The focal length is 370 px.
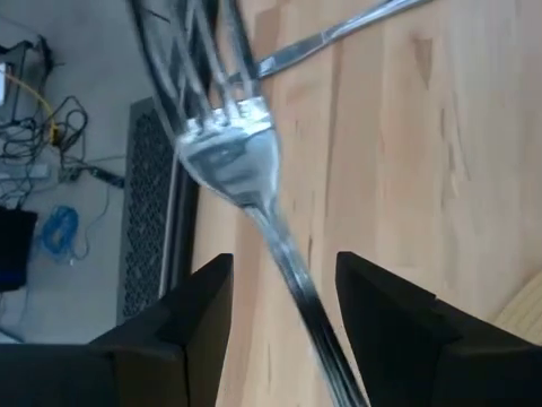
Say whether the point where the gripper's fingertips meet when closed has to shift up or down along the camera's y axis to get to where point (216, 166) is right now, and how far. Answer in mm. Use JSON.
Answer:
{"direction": "up", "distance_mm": 29}

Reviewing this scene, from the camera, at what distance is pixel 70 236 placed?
189.3cm

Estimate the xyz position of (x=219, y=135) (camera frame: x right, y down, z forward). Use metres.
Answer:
(-0.013, -0.017, 0.090)

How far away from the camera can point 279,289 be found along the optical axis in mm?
313

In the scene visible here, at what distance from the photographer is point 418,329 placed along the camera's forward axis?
0.065 meters

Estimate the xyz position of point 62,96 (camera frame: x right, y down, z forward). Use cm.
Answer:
(-127.8, -65.4, 217.7)

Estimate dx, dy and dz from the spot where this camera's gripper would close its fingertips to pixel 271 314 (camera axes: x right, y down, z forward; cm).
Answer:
(-0.5, 7.5, 20.3)

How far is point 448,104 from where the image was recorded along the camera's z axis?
26.6 cm

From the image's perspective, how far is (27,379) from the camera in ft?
0.110

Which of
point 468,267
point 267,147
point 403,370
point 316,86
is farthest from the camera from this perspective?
point 316,86

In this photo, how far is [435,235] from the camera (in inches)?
10.12

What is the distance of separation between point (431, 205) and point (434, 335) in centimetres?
21.9

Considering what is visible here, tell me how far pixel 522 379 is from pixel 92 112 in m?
2.251

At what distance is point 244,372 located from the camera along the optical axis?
317 mm

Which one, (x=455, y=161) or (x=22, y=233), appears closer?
(x=455, y=161)

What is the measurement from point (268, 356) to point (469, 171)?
0.211m

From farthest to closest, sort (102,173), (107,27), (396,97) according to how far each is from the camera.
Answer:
1. (107,27)
2. (102,173)
3. (396,97)

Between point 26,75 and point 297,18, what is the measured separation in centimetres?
267.0

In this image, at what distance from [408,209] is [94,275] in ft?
5.876

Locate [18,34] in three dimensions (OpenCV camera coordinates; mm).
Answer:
(-1848, -1236, 2578)

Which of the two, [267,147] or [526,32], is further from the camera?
[526,32]

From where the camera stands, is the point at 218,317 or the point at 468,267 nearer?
the point at 218,317

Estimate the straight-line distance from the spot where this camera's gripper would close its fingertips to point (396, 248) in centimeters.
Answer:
18.1

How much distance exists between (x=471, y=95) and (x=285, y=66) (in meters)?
0.160

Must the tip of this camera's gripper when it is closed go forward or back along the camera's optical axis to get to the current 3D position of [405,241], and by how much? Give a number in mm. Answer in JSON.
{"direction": "forward", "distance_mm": 157}

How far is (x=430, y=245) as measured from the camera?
0.258m

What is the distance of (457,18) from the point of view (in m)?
0.272
